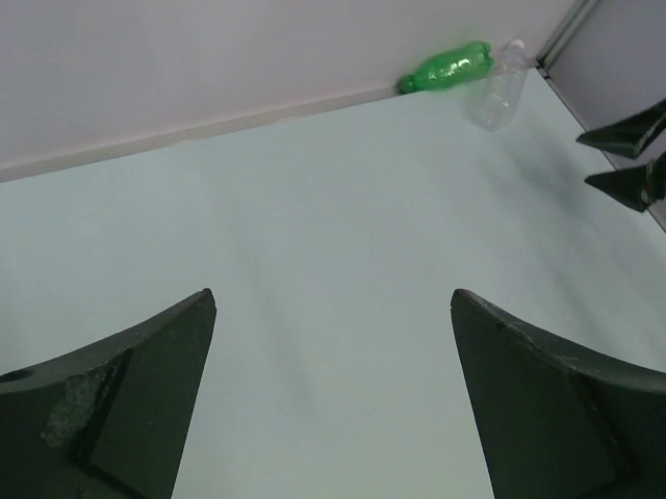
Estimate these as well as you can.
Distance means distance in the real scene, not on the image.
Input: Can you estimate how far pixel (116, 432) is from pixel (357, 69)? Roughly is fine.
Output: Around 68 centimeters
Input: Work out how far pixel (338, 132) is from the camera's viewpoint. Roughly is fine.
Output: Around 66 centimeters
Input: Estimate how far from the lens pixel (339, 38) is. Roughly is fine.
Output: Around 60 centimeters
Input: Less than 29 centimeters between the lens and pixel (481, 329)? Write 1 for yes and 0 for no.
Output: 1
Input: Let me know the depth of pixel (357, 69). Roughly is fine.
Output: Around 67 centimeters
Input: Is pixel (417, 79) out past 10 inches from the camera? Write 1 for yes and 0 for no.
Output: 1
